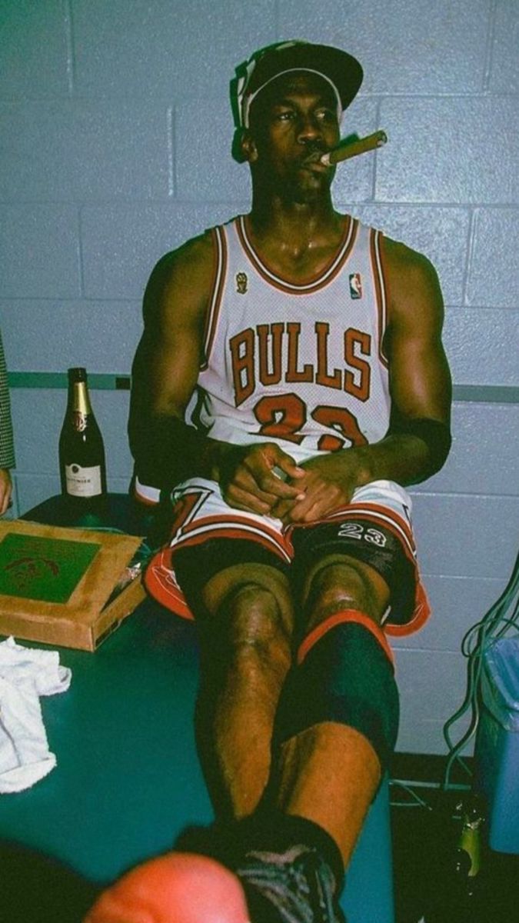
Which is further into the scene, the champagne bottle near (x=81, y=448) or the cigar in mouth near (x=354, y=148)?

champagne bottle

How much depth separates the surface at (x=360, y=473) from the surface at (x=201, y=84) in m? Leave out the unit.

0.31

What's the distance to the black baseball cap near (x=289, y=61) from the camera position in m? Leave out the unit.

1.91

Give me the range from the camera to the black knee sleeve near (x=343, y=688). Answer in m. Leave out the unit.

1.32

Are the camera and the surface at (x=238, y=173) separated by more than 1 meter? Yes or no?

yes

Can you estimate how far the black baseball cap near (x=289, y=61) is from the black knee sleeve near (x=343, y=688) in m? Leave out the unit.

1.26

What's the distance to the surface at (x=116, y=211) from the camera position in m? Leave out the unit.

2.18

